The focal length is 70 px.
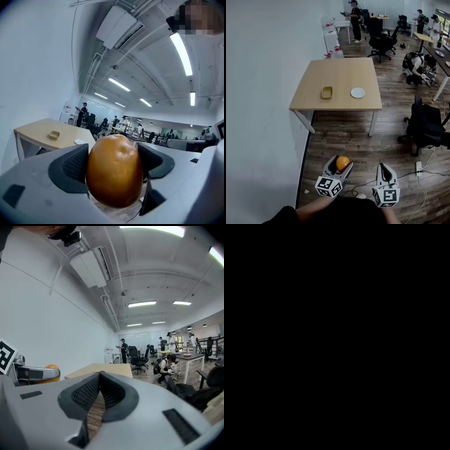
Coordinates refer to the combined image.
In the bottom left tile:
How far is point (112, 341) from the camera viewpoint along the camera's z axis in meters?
4.59

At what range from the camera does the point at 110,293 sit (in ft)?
7.04

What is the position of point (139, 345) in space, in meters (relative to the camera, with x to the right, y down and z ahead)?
(2.249, 0.575, 5.226)

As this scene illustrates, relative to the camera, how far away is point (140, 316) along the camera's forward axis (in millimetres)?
5057

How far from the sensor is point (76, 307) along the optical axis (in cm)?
117.3

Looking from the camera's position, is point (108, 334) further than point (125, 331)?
No

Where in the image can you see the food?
(52,367)

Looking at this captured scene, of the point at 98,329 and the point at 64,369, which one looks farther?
the point at 98,329

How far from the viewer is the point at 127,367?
50.20 inches

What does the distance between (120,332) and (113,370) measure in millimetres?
4618

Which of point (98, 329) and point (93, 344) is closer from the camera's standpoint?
point (93, 344)

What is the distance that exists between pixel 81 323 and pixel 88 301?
82.9 centimetres

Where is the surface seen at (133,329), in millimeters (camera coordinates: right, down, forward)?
(1796, -699, 5407)

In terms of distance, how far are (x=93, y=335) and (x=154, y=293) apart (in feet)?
11.24

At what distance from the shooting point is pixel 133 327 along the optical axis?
5.43 m

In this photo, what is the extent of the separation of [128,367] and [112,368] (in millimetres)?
312

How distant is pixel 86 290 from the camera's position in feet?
5.11

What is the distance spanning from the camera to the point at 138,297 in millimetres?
2964
